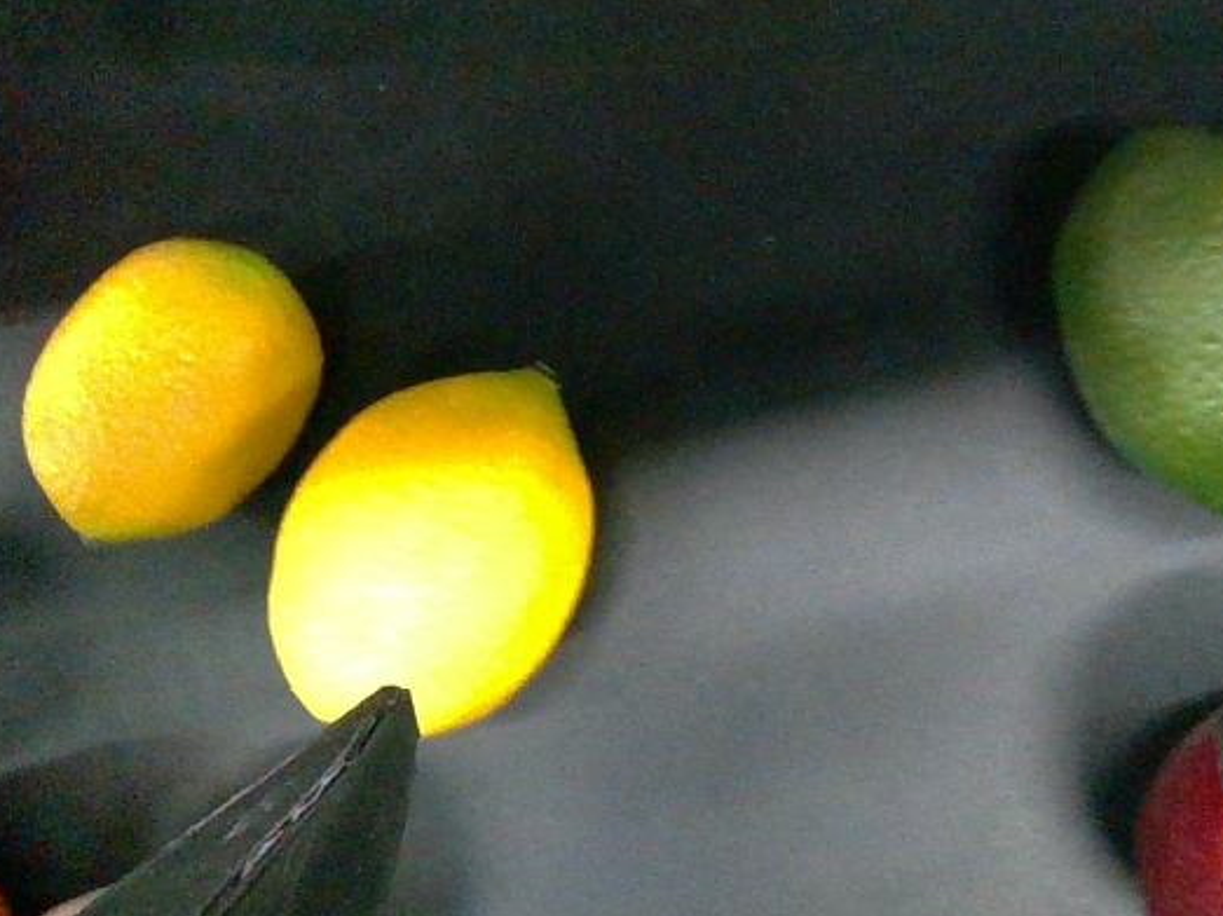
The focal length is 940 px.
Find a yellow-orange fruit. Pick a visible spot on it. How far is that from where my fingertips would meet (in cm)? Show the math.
Where the fingertips would meet: at (807, 724), depth ≈ 10.0 cm
Yellow-orange fruit: at (174, 390), depth ≈ 20.3 cm
Forward = object depth − fingertip depth = 20.3 − 10.0 = 10.3 cm
Right of the fingertips ≈ -13.1 cm
Down from the fingertips ≈ -5.0 cm
Distance = √(forward² + right² + down²) = √(10.3² + (-13.1)² + (-5.0)²) = 17.4 cm
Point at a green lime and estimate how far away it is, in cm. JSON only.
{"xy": [1207, 319], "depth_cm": 18.2}
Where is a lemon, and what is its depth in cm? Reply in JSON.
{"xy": [432, 551], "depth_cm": 18.5}
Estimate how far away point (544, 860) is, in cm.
24.4
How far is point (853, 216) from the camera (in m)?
0.236
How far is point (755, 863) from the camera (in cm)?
23.8
